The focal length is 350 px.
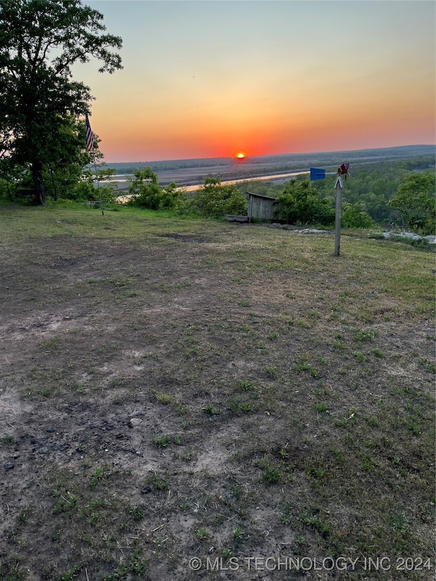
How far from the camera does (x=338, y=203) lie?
20.8 feet

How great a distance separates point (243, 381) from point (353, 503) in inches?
45.6

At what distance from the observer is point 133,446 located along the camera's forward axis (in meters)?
2.16

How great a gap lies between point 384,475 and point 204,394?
1257 millimetres

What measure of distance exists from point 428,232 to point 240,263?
9.63 meters

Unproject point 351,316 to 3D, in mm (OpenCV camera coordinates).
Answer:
(1521, 294, 4000)

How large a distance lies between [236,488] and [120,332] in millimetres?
2163

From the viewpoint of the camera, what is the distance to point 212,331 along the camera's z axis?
364 cm

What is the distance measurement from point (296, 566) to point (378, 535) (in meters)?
0.42

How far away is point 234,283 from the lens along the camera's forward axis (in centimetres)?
516

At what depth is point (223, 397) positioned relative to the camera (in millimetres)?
2590

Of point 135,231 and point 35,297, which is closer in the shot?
point 35,297

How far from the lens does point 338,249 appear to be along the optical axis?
262 inches

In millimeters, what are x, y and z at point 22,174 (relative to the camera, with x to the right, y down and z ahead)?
(-8335, -4929, 14984)

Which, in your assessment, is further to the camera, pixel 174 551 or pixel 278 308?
pixel 278 308

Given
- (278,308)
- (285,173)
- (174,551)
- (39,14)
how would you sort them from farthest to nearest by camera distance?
1. (285,173)
2. (39,14)
3. (278,308)
4. (174,551)

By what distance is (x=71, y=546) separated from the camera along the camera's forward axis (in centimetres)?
157

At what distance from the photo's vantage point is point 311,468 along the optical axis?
1.98 metres

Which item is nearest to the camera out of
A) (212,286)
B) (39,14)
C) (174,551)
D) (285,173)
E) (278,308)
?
(174,551)

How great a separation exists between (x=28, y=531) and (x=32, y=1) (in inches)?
585

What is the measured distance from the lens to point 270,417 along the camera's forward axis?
239 cm

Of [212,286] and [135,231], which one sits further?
[135,231]

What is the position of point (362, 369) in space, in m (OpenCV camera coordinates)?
(1.22, 0.67, 2.97)
